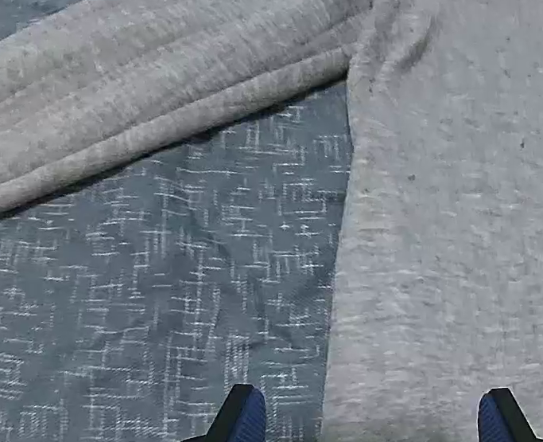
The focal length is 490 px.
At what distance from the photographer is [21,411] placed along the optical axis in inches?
7.65

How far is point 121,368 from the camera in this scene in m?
0.21

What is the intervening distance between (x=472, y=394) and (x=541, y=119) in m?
0.18

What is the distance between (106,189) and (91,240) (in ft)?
0.10

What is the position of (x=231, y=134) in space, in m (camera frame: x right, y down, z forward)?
(-0.023, -0.047, 0.269)

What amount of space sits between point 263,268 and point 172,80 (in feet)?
0.38

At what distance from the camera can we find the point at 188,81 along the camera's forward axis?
26.5 centimetres

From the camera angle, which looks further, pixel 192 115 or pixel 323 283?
pixel 192 115

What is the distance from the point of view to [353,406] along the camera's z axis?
0.620ft

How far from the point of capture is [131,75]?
266mm

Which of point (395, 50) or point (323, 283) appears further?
point (395, 50)

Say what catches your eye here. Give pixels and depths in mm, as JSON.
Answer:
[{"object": "blue bedspread", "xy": [11, 360], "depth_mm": 206}]

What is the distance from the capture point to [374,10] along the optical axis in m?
0.27

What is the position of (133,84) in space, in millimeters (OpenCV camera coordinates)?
(-79, -77, 263)

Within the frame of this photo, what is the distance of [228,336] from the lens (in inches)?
8.63

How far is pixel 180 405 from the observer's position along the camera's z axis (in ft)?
0.66

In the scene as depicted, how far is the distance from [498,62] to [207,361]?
259mm
